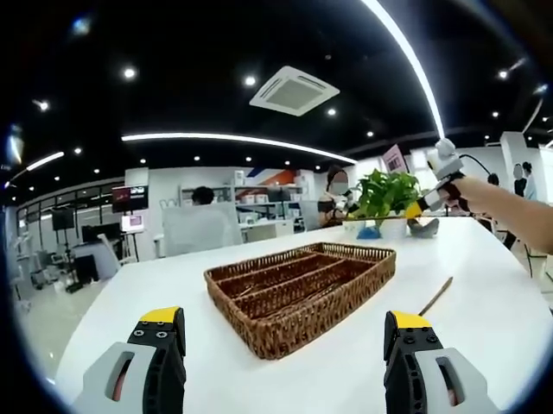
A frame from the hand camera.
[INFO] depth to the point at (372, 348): 6 inches.
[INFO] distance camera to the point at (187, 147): 143 inches.
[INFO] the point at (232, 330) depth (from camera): 8 inches.
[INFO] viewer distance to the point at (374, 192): 28 inches.
